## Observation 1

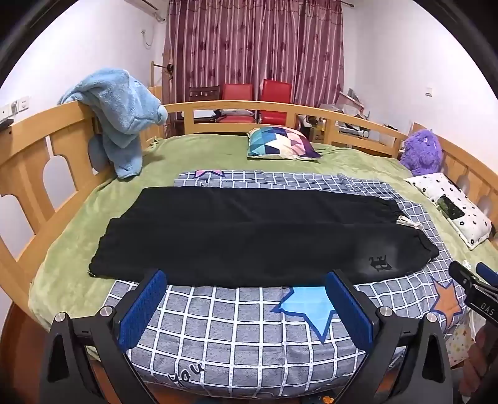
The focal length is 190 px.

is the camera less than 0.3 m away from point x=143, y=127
nope
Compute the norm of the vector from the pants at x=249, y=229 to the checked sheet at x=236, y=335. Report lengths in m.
Best guess: 0.231 m.
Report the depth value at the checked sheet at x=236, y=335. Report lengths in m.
Its depth is about 0.264 m.
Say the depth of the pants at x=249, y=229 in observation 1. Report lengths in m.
It's about 0.430 m away.
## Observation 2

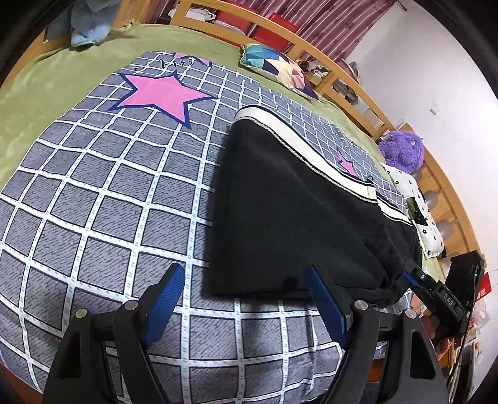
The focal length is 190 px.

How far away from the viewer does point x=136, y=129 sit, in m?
That's 0.181 m.
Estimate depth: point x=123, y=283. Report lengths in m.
Roughly 0.107 m from the viewpoint.
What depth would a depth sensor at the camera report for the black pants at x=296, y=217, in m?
Roughly 0.185 m from the viewpoint.
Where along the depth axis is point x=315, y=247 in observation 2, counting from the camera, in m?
Approximately 0.183 m.
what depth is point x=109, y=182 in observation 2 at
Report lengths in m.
Roughly 0.136 m.
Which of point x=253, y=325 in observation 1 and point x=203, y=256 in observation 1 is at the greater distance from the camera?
The farther one is point x=203, y=256 in observation 1.
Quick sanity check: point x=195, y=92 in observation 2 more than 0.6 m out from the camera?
nope
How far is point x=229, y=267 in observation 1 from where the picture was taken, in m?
That's 0.368 m.
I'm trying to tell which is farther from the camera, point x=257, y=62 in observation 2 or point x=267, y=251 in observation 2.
Point x=257, y=62 in observation 2 is more distant.
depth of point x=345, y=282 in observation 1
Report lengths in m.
Around 0.090 m.
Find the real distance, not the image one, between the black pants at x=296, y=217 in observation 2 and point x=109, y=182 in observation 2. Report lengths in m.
That's roughly 0.179 m.
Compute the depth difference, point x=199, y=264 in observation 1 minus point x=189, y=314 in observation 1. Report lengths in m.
0.081 m.
